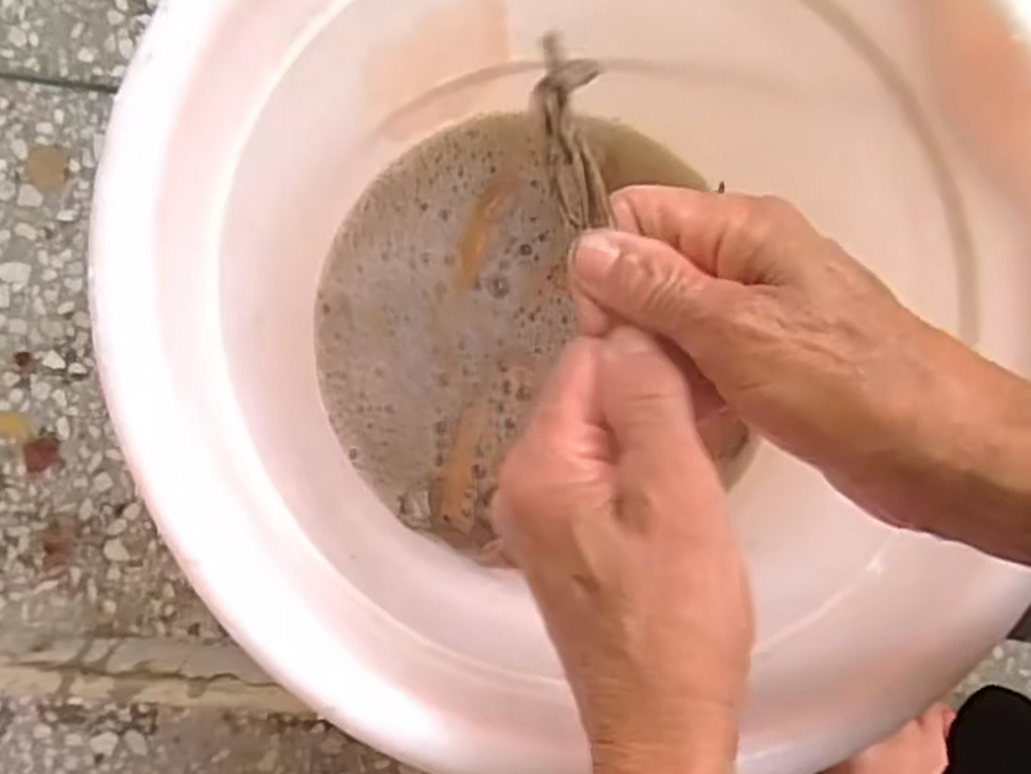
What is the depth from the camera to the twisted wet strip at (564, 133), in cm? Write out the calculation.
Edges: (557, 34), (574, 235)
True span across the line of sight ≈ 6.0 cm
Apparent span = √((574 − 557)² + (235 − 34)²) = 202 px
Focal length ≈ 870 px
Distance = focal length × true span ÷ apparent span = 870 × 6.0 ÷ 202 = 25.8 cm
